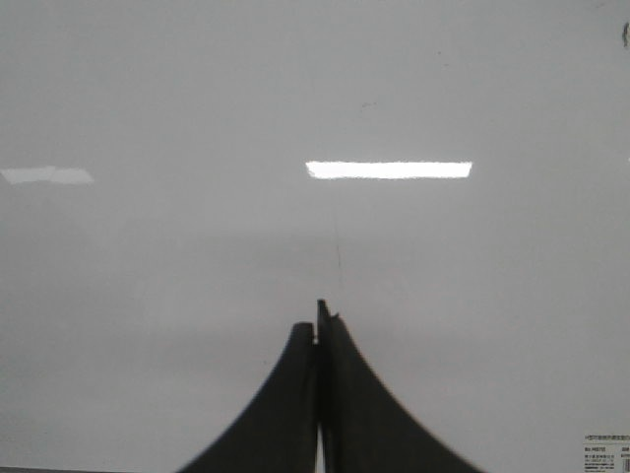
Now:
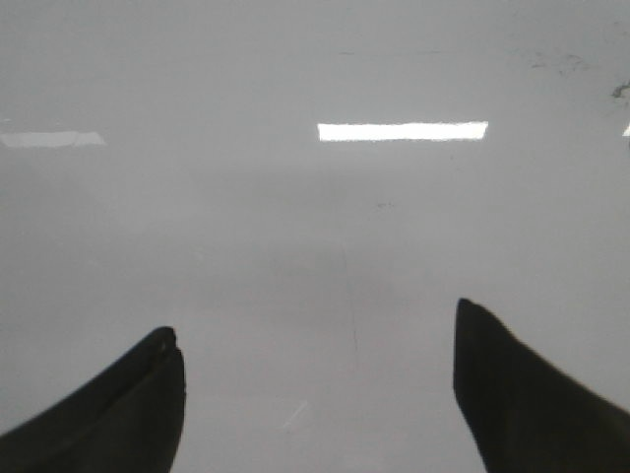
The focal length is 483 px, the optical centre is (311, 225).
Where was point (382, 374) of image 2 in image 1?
[368, 296]
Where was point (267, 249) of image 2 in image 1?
[243, 158]
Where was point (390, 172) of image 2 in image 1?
[374, 71]
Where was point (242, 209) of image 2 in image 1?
[217, 114]
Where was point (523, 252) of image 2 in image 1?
[516, 154]
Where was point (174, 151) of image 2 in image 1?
[146, 52]
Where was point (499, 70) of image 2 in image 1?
out of view
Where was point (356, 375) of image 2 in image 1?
[340, 298]
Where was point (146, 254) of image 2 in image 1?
[112, 167]
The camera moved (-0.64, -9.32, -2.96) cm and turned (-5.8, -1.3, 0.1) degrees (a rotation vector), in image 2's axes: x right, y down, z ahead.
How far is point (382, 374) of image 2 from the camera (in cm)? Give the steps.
Match in image 1: (368, 296)
Lens distortion: small
Corrected for the turn = (368, 296) rotated by (5.8, 1.3, -0.1) degrees = (379, 247)
Shift in y = 247 - 374 = -127 px
Pixels from centre = 247 - 225 = 22 px
Depth = (focal length · move down - pixels from centre · move ahead) / shift = (483 · (-9.32) - 22 · (-2.96)) / (-127) = (-4501.56 - (-65.12)) / (-127) = -4436.44 / (-127) = 34.9 cm
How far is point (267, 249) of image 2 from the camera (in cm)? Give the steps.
Match in image 1: (243, 158)
Lens distortion: small
Corrected for the turn = (243, 158) rotated by (5.8, 1.3, -0.1) degrees = (253, 108)
Shift in y = 108 - 249 = -141 px
Pixels from centre = 108 - 225 = -117 px
Depth = (focal length · move down - pixels from centre · move ahead) / shift = (483 · (-9.32) - (-117) · (-2.96)) / (-141) = (-4501.56 - 346.32) / (-141) = -4847.88 / (-141) = 34.4 cm
